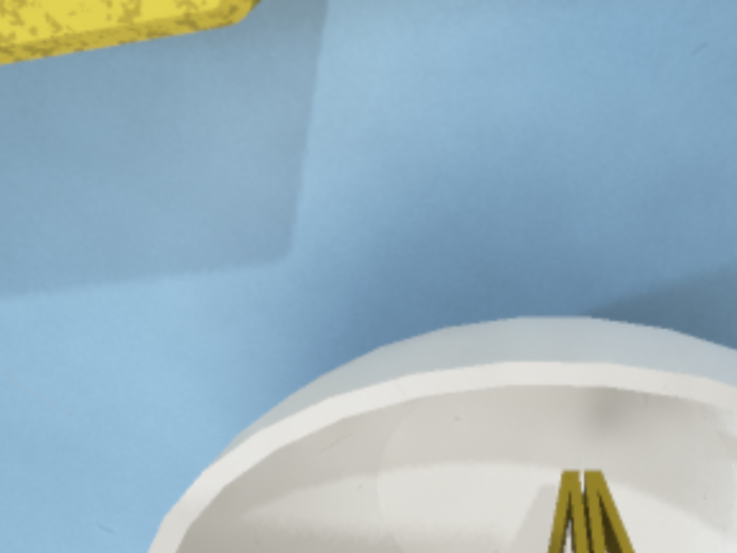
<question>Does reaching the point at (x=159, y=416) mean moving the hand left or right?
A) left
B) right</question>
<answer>A</answer>
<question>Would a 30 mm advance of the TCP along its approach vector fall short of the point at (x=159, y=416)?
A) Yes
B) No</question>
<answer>B</answer>
